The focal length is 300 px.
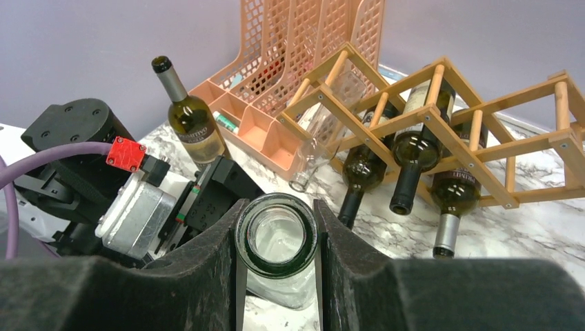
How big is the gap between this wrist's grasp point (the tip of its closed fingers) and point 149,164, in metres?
0.088

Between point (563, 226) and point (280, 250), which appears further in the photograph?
point (563, 226)

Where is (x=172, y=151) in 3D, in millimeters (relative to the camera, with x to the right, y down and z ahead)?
(-298, -39, 735)

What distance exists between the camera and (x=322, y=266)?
0.101 m

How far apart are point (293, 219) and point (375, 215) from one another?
0.479 metres

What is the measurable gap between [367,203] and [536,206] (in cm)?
30.0

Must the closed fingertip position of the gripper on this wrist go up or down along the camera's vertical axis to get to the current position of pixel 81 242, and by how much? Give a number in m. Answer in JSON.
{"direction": "down", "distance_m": 0.099}

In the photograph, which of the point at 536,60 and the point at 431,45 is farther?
the point at 431,45

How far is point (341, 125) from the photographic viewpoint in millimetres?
510

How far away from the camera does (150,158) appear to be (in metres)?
0.179

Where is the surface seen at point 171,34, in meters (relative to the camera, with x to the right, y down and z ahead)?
(-0.306, -0.332, 0.740)

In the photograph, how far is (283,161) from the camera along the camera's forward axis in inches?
26.30

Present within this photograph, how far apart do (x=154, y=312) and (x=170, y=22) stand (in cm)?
82.2

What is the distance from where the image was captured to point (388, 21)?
2.396ft

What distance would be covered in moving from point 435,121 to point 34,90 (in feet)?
2.449

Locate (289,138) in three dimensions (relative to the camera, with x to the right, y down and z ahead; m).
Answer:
(-0.010, -0.060, 0.640)

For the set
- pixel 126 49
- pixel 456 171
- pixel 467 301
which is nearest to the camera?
pixel 467 301

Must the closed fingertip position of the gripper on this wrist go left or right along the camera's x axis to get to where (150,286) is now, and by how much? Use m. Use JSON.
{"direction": "left", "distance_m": 0.017}

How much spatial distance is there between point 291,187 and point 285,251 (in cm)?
50.6

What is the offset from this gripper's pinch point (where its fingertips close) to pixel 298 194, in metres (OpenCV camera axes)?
(0.014, 0.037, 0.465)

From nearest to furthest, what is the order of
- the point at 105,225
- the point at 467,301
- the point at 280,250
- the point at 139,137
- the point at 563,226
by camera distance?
1. the point at 467,301
2. the point at 280,250
3. the point at 105,225
4. the point at 563,226
5. the point at 139,137

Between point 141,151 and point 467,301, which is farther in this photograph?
point 141,151

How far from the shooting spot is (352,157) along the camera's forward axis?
525mm

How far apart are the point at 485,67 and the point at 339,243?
72.2cm

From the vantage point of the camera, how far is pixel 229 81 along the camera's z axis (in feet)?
2.596

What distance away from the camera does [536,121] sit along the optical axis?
642 mm

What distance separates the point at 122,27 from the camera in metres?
0.656
